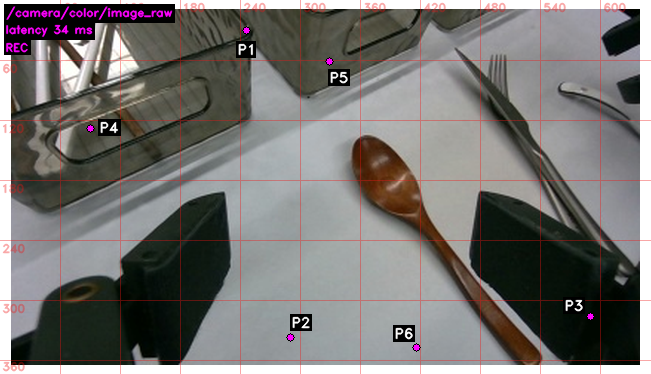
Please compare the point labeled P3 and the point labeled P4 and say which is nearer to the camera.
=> the point labeled P3
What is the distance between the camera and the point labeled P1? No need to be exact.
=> 19 centimeters
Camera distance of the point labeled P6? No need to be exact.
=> 20 centimeters
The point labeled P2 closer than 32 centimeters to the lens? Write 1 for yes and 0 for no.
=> 1
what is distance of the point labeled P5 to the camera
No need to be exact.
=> 25 centimeters
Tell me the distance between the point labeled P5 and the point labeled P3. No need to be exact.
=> 22 centimeters
